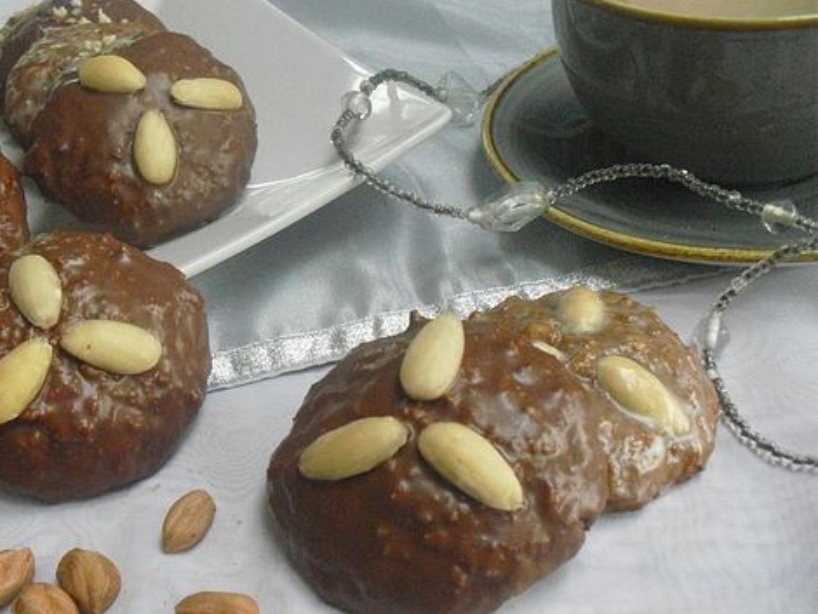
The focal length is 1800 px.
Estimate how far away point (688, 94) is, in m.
0.442
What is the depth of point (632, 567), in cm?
37.2
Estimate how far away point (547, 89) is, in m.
0.515
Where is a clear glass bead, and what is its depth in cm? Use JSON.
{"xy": [510, 207], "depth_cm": 45.5}
